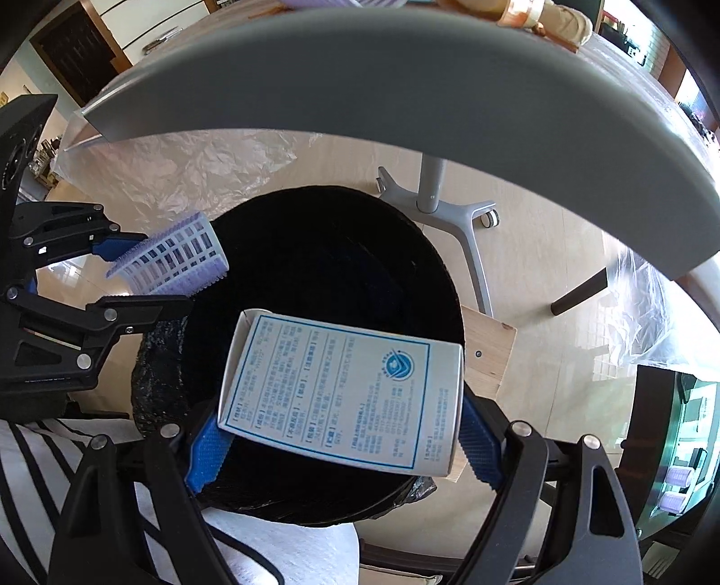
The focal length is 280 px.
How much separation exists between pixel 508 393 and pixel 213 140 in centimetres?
100.1

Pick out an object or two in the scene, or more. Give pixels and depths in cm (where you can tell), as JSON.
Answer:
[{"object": "shared round black-lined bin", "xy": [342, 251]}, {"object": "black bag", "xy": [325, 270]}, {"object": "white-and-blue printed cardboard box", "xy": [342, 391], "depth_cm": 8.4}]

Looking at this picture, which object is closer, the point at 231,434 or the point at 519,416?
the point at 231,434

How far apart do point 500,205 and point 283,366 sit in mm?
1117

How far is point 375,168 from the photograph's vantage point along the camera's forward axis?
101.7 centimetres

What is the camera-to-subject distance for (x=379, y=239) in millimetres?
203

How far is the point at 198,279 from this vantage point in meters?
0.138

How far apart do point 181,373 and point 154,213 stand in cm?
27.1

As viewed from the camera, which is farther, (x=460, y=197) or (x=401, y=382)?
(x=460, y=197)

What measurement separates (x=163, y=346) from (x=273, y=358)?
157 mm

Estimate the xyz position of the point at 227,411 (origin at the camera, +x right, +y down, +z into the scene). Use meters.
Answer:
(-0.040, 0.036, 0.081)

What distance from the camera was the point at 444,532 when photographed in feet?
2.170

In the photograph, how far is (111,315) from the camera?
3.55 inches

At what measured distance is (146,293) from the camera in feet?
0.406

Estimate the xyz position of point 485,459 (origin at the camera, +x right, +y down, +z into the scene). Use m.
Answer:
(0.042, 0.048, 0.068)

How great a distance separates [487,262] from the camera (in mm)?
871

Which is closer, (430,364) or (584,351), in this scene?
(430,364)

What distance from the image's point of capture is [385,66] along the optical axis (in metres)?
0.046
